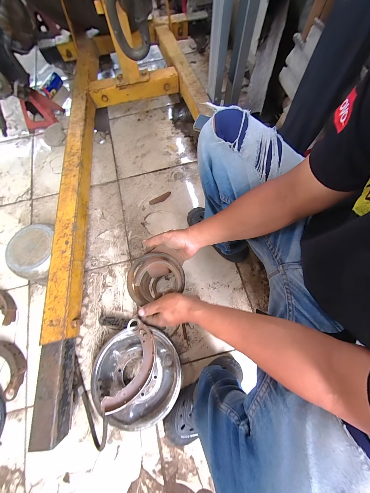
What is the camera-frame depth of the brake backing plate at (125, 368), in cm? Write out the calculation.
Opposite edges: (136, 318), (136, 431)
Real size across the line of sight ≈ 36.1 cm
Size in pixels = 431 - 318 = 113 px
Focal length ≈ 180 px
Depth = focal length · real size / size in pixels = 180 · 36.1 / 113 = 57.5 cm
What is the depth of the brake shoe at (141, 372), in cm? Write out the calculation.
Opposite edges: (138, 317), (104, 414)
Real size across the line of sight ≈ 30.7 cm
Size in pixels = √((138 - 104)² + (414 - 317)²) = 103 px
Depth = focal length · real size / size in pixels = 180 · 30.7 / 103 = 53.7 cm
